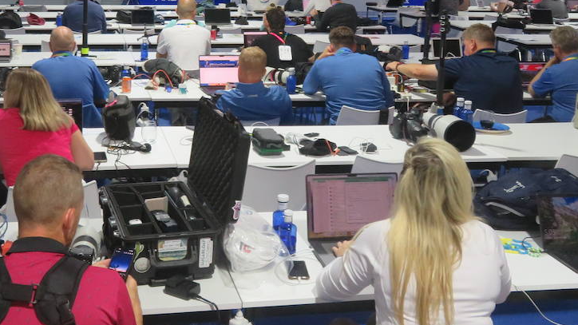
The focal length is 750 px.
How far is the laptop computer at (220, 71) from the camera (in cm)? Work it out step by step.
Opposite edges: (198, 71), (237, 71)
Physical span ≈ 30.0 cm
Span in pixels = 237 − 198 = 39 px
Depth = focal length × physical span / span in pixels = 750 × 30.0 / 39 = 576.9 cm
